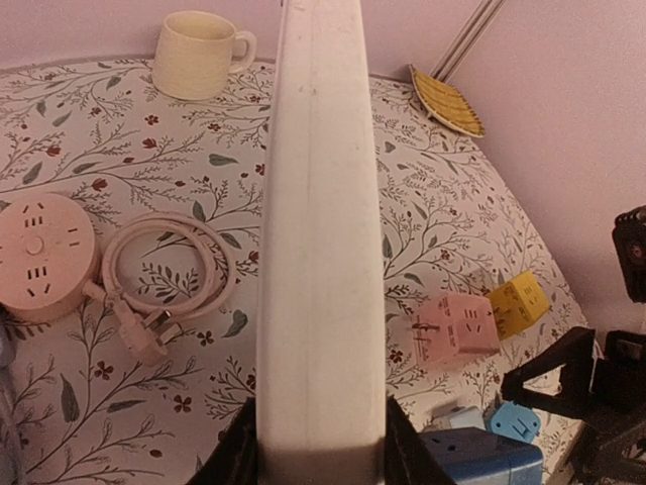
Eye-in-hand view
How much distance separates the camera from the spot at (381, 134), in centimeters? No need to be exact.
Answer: ~50 cm.
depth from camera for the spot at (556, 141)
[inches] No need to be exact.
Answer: ~22 in.
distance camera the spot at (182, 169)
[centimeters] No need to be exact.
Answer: ~32 cm.
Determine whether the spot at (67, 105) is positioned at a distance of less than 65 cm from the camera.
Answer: Yes.
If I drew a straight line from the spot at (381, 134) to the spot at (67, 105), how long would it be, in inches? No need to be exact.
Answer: ~17 in.
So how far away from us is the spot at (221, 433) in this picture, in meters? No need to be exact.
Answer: ~0.21 m.
